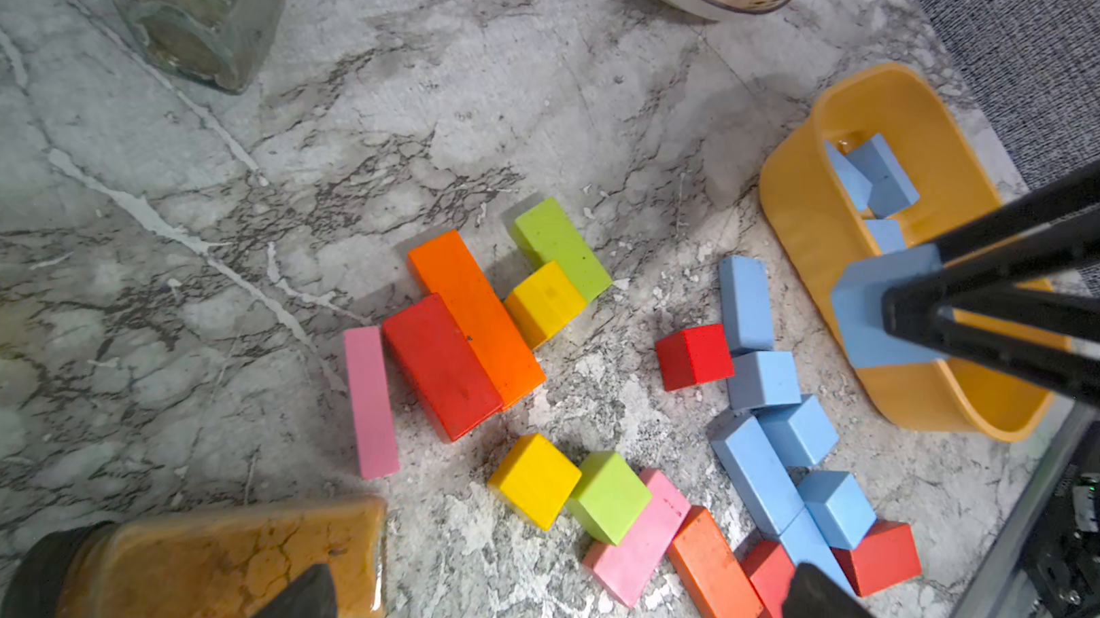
Tell me the distance from the camera to the green bar at 545,232. Tell me briefly. -> It's roughly 25.0 cm from the lens.
Determine the physical width of the yellow cube at 536,479. Tell me briefly. -> I'd say 3.3 cm.
Measure the green bar at 545,232 to the yellow tray at 939,396, straight line. Tell me briefly. -> Estimated: 25.6 cm.
Need the closer of the yellow cube at 536,479 and the yellow tray at 939,396 to the camera. Tell me briefly. -> Should be the yellow cube.
